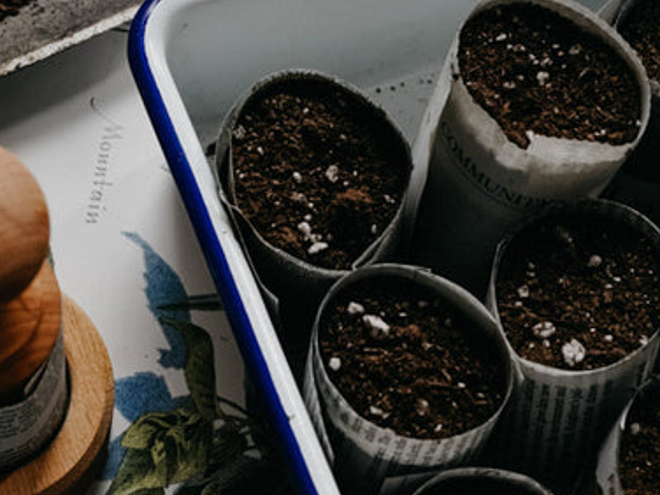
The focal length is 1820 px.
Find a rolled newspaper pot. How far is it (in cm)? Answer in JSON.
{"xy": [522, 123], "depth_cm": 49.3}
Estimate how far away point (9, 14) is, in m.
0.57
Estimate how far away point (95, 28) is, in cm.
56.5
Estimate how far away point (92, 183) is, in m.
0.58
